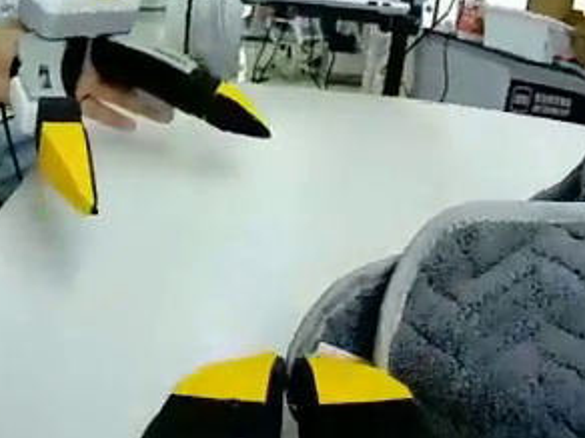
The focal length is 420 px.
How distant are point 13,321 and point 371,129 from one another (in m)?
0.39

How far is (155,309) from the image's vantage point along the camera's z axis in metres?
0.18

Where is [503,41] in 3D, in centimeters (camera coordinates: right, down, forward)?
(111.2, -89.0, 186.0)

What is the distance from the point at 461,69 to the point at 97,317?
2398 millimetres

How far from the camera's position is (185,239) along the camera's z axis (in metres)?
0.23

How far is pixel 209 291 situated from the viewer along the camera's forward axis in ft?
0.66

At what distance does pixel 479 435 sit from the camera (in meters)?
0.11

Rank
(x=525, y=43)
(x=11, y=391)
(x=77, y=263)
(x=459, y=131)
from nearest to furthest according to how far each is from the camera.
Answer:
(x=11, y=391), (x=77, y=263), (x=459, y=131), (x=525, y=43)

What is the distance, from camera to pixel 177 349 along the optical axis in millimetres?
165

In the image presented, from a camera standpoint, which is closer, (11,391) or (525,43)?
(11,391)

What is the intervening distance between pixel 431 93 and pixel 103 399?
104.37 inches

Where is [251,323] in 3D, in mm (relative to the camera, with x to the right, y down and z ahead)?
(-18, 47, 186)

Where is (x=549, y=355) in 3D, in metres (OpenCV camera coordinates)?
(0.077, 0.044, 0.107)

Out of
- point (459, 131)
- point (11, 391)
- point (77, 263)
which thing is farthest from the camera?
point (459, 131)

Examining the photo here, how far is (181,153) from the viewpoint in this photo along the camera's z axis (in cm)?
33.3

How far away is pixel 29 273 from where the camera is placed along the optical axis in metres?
0.18

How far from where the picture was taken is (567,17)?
6.695 ft

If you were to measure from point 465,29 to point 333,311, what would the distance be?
2.51 metres

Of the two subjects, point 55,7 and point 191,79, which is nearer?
point 55,7

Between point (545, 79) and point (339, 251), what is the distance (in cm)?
213.0

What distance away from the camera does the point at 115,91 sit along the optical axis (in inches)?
11.15

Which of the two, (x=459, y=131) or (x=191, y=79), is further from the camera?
(x=459, y=131)

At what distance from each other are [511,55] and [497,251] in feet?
7.00
